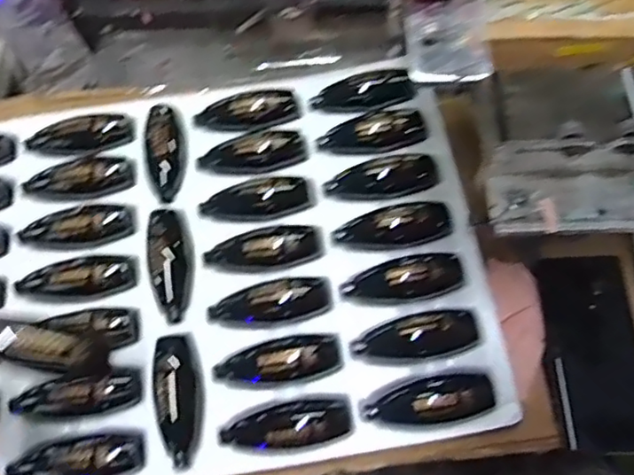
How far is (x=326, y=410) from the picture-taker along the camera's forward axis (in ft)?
1.576

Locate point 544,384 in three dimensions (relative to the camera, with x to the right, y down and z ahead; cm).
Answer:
(19.0, 12.3, 48.4)

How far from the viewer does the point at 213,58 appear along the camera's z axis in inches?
26.95

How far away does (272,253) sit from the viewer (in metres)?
0.511

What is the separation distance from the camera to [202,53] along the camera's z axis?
0.683m

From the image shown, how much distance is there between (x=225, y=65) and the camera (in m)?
0.687

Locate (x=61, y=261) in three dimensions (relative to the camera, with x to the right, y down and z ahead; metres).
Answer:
(-0.232, 0.022, 0.541)

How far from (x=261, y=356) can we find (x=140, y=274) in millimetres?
138

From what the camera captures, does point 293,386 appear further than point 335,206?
No

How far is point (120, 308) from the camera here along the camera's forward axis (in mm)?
509

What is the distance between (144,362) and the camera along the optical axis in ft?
1.621

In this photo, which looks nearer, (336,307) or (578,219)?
(578,219)

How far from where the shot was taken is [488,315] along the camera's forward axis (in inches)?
19.09

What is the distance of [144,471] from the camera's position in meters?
0.464

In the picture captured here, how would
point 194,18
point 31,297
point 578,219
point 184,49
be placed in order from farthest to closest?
point 184,49, point 194,18, point 31,297, point 578,219

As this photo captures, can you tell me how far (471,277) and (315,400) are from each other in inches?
6.53

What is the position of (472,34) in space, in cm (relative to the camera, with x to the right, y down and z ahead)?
(6.4, -8.3, 23.9)

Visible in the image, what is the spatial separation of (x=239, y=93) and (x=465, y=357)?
13.29 inches

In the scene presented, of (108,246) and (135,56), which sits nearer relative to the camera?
(108,246)

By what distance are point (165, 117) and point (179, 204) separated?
96 mm

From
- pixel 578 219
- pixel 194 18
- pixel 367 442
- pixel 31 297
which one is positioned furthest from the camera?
pixel 194 18

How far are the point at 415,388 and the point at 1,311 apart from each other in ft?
1.171

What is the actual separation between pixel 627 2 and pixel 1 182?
54.2cm
